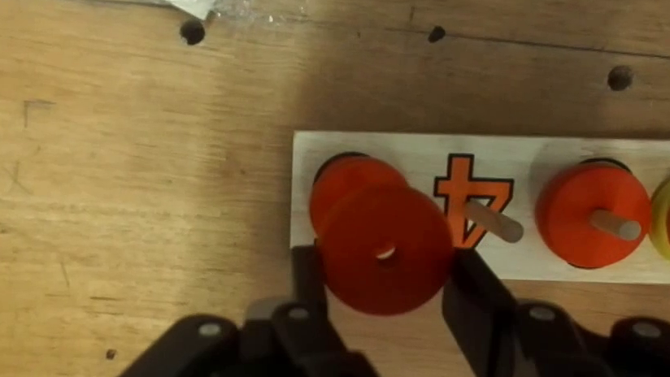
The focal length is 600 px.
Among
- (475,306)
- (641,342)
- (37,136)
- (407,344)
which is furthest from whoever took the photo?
(407,344)

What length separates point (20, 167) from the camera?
22.2cm

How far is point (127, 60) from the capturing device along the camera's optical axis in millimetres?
219

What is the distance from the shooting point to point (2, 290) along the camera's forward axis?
0.228m

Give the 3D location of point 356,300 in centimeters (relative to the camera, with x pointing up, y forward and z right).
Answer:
(-3.1, 16.7, 0.6)

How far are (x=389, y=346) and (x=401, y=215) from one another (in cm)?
9.6

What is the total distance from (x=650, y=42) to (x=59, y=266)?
24.0 cm

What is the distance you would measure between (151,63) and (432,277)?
13.0 cm

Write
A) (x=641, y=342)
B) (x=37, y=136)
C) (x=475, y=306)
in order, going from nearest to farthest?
1. (x=641, y=342)
2. (x=475, y=306)
3. (x=37, y=136)

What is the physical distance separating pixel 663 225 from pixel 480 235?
62 millimetres

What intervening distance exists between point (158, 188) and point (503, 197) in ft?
0.436

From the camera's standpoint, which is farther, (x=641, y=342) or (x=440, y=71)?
(x=440, y=71)

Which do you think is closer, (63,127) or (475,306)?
(475,306)

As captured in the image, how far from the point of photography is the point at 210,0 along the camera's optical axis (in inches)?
7.96

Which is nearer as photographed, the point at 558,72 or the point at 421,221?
the point at 421,221

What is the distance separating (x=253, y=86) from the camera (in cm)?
22.3

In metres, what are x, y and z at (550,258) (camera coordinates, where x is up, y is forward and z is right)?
(-0.028, 0.241, 0.083)

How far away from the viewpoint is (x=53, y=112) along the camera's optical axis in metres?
0.220

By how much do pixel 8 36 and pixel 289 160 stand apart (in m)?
0.115

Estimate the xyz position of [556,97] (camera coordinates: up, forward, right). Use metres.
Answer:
(0.034, 0.232, 0.082)

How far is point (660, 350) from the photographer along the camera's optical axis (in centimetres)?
11.8

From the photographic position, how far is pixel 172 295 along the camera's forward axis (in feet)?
0.766

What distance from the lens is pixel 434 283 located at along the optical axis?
0.168 m
